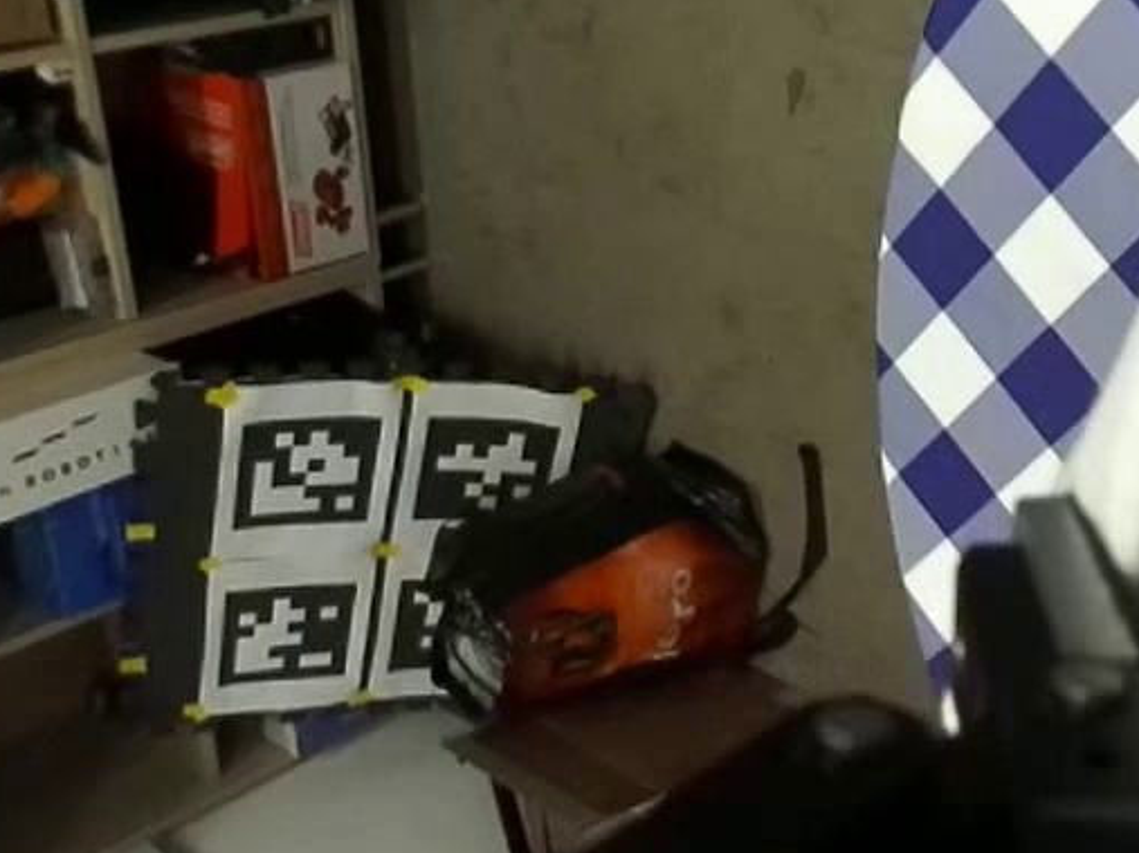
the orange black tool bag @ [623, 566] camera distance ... 1.980 m
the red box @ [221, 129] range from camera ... 2.123 m
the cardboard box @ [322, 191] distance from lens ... 2.218 m
